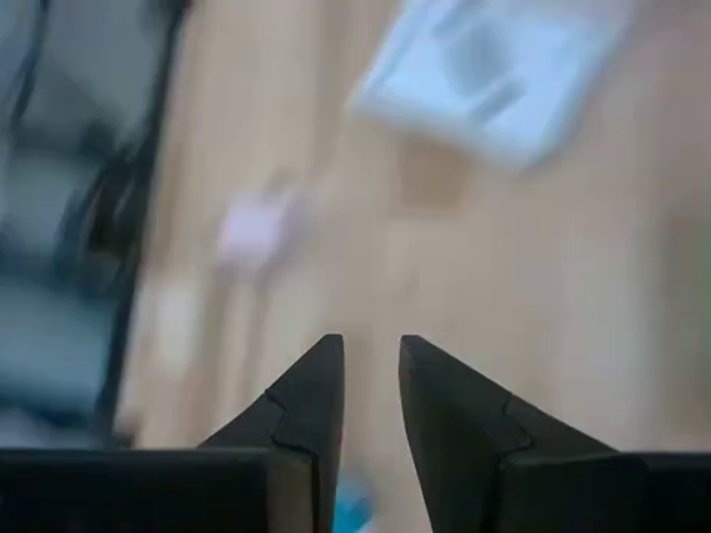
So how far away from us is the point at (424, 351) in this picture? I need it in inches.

~3.8 inches

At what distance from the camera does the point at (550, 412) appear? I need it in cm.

~24.9 centimetres

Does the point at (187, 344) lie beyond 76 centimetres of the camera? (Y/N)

N

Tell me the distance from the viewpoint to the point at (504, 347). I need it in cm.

~26.1 centimetres

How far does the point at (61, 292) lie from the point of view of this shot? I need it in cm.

~36.9 centimetres

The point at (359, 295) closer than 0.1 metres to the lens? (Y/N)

N

